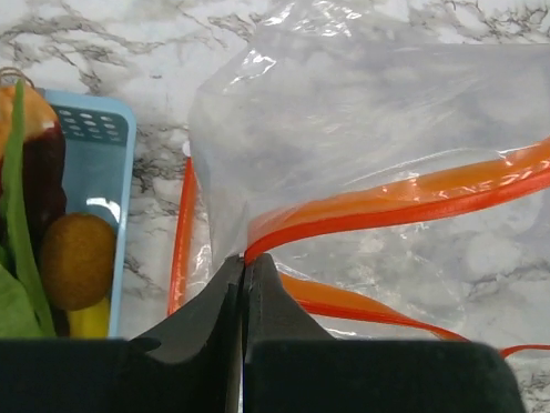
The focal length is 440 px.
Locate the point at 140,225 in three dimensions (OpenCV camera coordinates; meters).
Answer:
(-0.120, 0.017, 0.386)

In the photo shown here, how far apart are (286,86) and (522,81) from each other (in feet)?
0.911

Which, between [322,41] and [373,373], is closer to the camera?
[373,373]

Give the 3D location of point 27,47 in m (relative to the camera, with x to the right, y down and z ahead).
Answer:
(-0.221, -0.142, 0.382)

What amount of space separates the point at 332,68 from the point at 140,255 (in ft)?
0.858

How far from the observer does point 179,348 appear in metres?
0.071

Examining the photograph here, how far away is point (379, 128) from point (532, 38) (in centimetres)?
23.4

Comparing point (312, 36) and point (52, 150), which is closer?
point (52, 150)

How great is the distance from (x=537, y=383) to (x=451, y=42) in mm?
377

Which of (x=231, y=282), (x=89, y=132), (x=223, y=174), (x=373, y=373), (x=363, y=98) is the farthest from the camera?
(x=363, y=98)

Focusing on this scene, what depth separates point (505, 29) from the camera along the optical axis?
0.498 metres

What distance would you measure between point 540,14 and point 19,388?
0.631 m

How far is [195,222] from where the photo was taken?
39.7 cm

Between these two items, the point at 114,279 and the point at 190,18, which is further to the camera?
the point at 190,18

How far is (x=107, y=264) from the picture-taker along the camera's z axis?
0.297 meters

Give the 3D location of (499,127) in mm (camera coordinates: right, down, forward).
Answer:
(246, -87, 478)

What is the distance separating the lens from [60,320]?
0.306 meters

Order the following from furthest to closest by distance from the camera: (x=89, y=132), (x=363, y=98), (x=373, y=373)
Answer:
(x=363, y=98) > (x=89, y=132) > (x=373, y=373)

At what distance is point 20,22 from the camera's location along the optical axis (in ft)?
1.255

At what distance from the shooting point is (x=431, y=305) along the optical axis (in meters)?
0.429

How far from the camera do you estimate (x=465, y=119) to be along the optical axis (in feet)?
1.537

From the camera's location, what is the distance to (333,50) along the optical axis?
446mm

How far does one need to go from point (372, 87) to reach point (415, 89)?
0.163 feet
